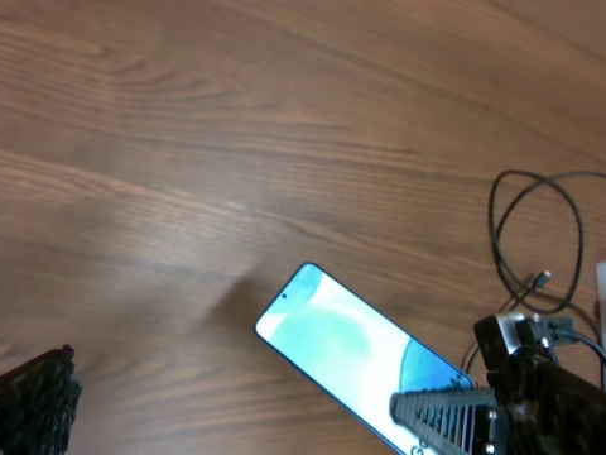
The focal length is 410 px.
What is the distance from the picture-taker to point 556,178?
2.029 feet

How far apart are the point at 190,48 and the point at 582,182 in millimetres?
596

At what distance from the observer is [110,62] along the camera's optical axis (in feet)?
1.256

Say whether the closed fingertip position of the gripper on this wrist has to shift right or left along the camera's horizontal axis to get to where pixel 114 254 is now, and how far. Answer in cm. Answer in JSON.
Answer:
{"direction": "left", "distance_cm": 16.8}

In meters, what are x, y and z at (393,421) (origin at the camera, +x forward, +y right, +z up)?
(0.290, 0.063, -0.135)

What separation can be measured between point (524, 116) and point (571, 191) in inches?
5.31

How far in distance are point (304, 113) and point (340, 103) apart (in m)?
0.049

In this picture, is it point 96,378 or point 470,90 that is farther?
point 470,90

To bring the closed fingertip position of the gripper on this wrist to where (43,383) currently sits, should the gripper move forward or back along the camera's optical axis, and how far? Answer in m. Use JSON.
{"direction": "back", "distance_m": 0.020}

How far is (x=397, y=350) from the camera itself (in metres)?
0.309

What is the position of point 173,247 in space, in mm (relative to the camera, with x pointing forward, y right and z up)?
(391, -126, -19)

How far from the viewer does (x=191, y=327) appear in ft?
1.286

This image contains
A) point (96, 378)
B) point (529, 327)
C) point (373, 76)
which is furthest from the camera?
point (373, 76)

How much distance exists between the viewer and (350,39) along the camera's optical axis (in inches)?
19.53

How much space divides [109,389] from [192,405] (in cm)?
7.8

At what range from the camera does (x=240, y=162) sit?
16.78 inches

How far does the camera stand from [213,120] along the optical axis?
0.419 m

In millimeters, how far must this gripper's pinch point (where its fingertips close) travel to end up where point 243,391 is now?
342

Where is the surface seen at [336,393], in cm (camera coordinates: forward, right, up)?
(29.2, 2.3, -11.8)

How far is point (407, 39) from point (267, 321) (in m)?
0.414

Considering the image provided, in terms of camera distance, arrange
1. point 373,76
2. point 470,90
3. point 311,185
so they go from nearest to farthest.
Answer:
1. point 311,185
2. point 373,76
3. point 470,90

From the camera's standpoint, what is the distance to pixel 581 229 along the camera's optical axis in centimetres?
63.0

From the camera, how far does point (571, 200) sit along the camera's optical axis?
0.627 m

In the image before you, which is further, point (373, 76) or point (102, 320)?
point (373, 76)

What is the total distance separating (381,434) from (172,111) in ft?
1.111

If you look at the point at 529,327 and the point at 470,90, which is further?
the point at 470,90

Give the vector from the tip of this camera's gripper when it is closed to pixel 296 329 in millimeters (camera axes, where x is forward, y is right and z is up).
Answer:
(213, 1, -42)
